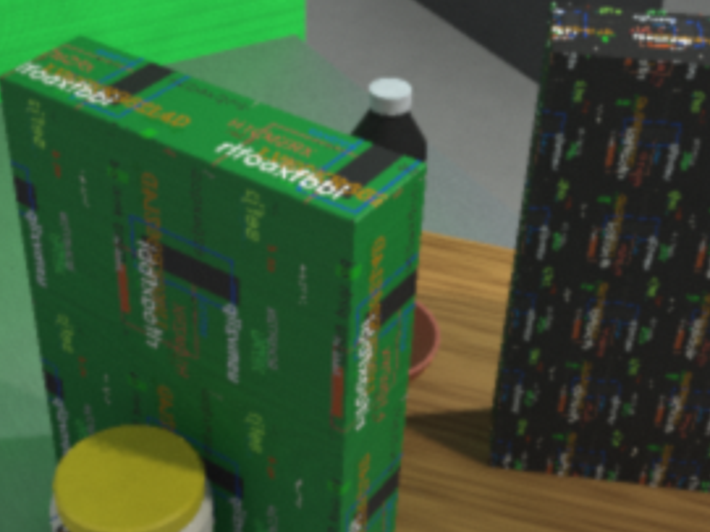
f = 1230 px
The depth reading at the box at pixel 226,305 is 57.9 cm.
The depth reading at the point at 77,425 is 71.3 cm.
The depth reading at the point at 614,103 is 62.3 cm.
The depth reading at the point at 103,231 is 60.6 cm.
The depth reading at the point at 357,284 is 52.8 cm.
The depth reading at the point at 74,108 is 57.2 cm.
